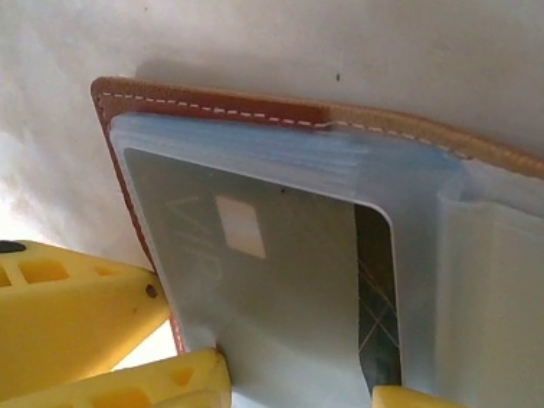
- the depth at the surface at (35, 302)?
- 12.8 cm
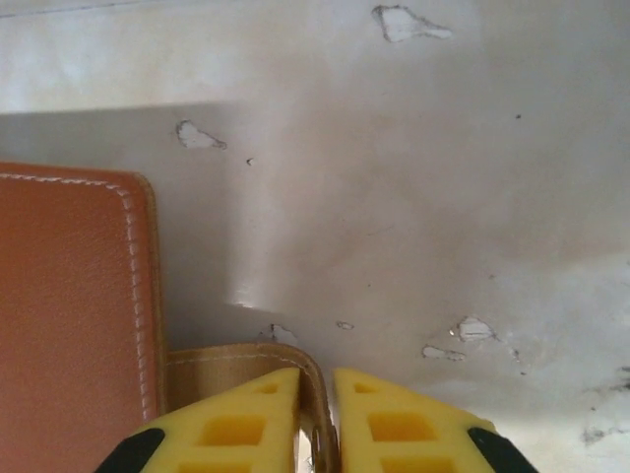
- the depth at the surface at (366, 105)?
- 8.6 cm
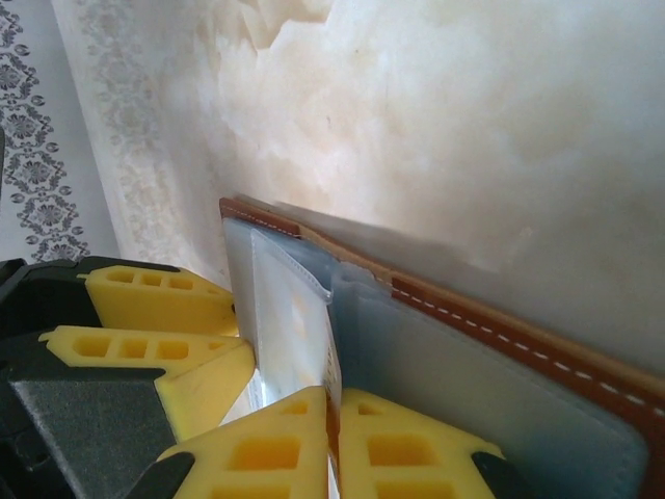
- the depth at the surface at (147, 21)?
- 19.1 cm
